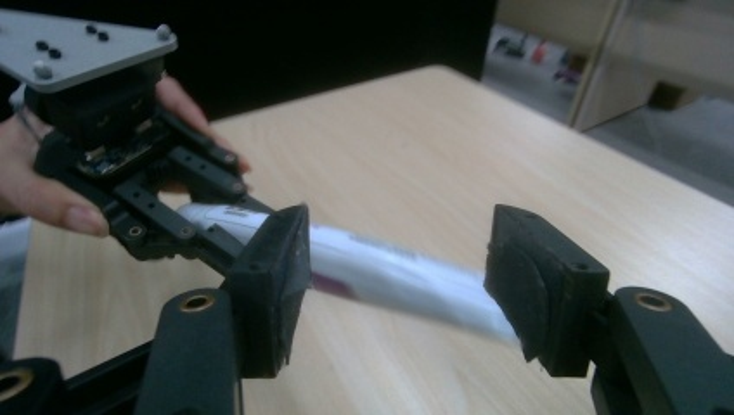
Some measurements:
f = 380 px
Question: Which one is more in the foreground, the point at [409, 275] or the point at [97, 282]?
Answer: point at [409, 275]

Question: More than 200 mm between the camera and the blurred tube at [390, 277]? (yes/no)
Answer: no

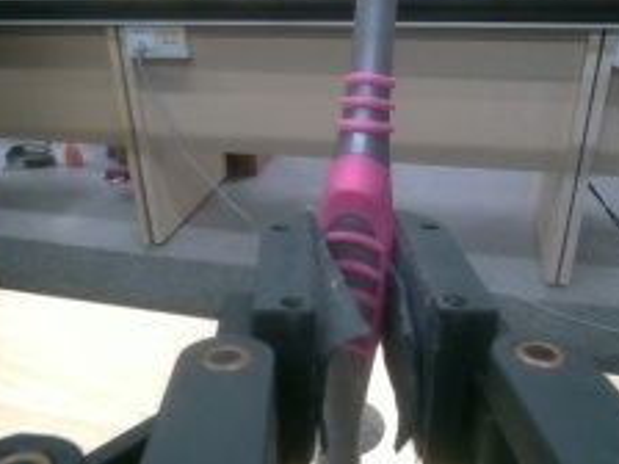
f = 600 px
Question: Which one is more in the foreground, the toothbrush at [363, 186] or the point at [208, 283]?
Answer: toothbrush at [363, 186]

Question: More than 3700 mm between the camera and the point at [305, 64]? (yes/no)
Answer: no

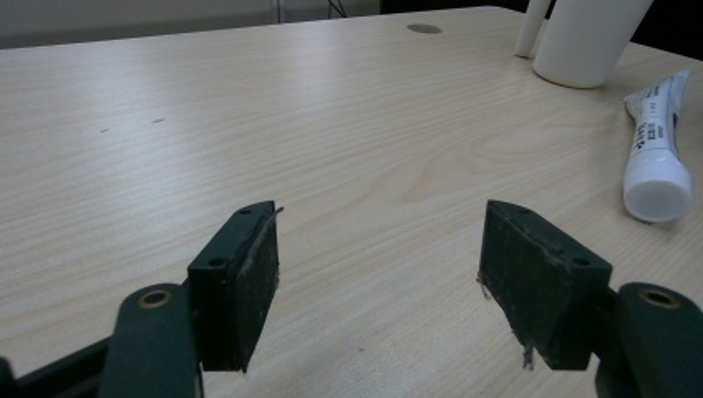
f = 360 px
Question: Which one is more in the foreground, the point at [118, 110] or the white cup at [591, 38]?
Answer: point at [118, 110]

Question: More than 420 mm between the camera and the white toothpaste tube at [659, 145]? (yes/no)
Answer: no

